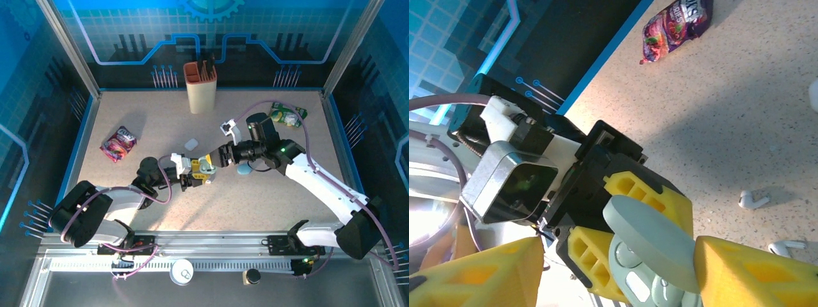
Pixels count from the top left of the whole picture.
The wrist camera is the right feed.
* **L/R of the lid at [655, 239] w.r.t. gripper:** right
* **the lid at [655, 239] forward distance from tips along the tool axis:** 0.3 in
